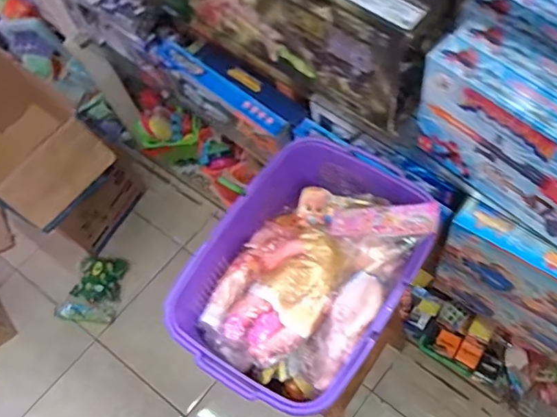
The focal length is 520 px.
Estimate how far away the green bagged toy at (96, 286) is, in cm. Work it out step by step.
Edge pixels: (101, 256), (82, 322)
True span ≈ 21.4 cm
Span in the image = √((101 − 82)² + (322 − 256)²) = 69 px
Distance = focal length × true span / span in the image = 520 × 21.4 / 69 = 161.3 cm
